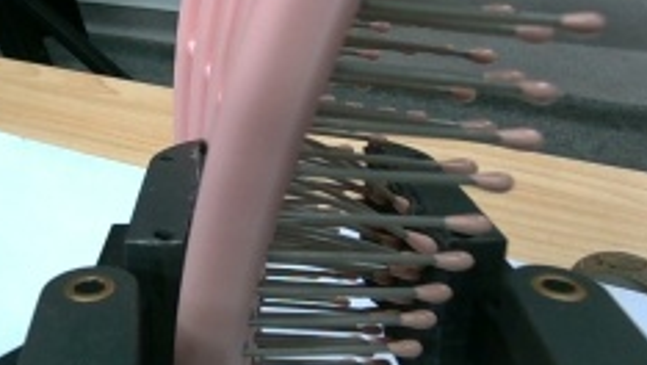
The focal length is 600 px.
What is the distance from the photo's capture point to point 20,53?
56.17 inches

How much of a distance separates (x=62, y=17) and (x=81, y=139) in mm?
1165

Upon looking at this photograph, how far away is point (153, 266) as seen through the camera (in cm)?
7.5

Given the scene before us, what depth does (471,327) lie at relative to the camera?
8.6 cm

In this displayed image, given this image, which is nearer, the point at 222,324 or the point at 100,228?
the point at 222,324

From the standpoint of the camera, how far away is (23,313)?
274 millimetres

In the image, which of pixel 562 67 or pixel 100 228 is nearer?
pixel 100 228

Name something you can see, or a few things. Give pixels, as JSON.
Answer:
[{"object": "bristles", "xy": [366, 197]}]

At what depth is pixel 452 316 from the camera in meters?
0.09

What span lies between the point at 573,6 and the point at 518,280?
1.73 metres

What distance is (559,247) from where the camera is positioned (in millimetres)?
316

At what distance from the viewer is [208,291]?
0.06m

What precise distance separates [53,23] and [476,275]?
151.0 cm

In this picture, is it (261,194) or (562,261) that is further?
(562,261)

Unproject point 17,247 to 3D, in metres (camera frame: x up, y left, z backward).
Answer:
(-0.035, 0.163, -0.304)

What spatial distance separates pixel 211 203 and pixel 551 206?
30.5cm

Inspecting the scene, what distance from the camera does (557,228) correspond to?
12.77 inches

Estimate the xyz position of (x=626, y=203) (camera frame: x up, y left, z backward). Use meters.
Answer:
(-0.010, -0.154, -0.336)
